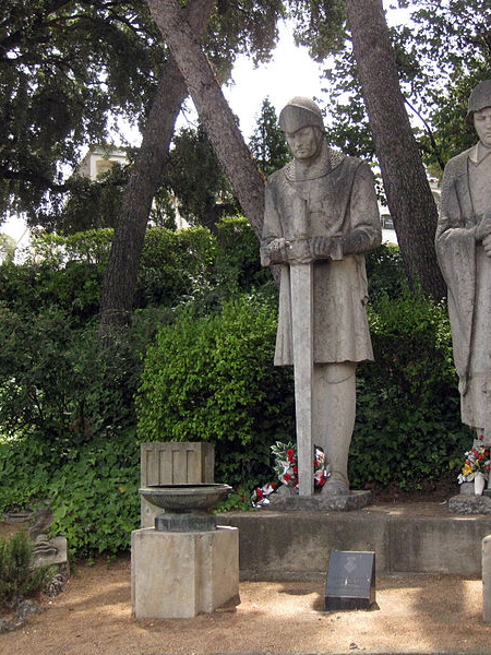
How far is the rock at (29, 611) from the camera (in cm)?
611.7
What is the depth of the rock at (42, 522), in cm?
862.5
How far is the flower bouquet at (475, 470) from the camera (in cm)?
708.6
